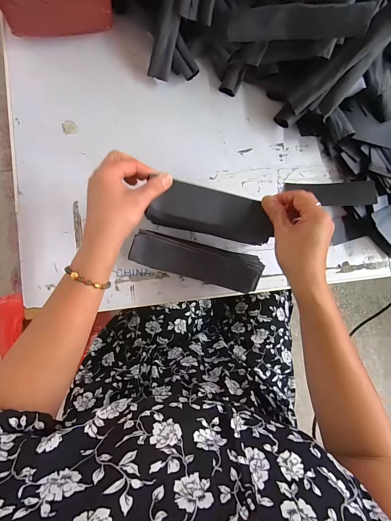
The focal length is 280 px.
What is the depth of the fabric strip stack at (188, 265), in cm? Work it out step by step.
Edges: (132, 243), (260, 277)
True size: about 20.3 cm
Apparent size = sqrt((260 - 132)^2 + (277 - 243)^2) = 132 px
Depth = focal length * true size / apparent size = 280 * 20.3 / 132 = 43.1 cm
